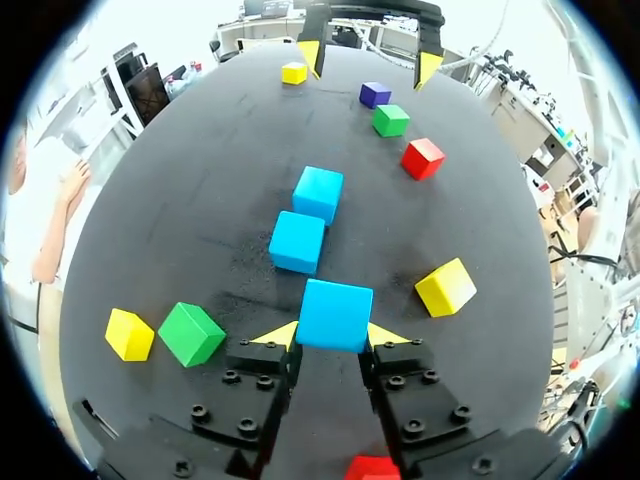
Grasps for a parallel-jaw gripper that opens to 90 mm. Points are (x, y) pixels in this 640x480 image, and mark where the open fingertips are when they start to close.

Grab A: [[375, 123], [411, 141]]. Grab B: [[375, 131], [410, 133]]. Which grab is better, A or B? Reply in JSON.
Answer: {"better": "B", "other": "finger_hits_object"}

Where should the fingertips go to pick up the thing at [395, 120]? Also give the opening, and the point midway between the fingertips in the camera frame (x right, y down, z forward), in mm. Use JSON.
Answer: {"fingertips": [[372, 110], [408, 145]], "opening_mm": 77, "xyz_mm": [73, -146, 222]}

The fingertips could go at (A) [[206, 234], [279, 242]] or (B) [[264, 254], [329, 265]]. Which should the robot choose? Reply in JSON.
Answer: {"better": "B", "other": "finger_hits_object"}

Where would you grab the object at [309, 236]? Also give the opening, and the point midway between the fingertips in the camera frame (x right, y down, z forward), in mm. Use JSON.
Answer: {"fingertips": [[264, 241], [335, 256]], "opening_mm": 53, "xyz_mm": [-22, 3, 151]}

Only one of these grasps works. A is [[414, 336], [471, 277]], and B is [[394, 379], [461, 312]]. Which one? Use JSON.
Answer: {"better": "A", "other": "slips"}

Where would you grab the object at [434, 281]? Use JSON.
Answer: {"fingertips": [[426, 248], [465, 319]]}

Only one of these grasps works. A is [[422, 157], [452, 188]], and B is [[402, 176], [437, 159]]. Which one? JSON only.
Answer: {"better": "B", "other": "finger_hits_object"}

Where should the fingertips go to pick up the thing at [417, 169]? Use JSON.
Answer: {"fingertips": [[402, 150], [432, 181]]}

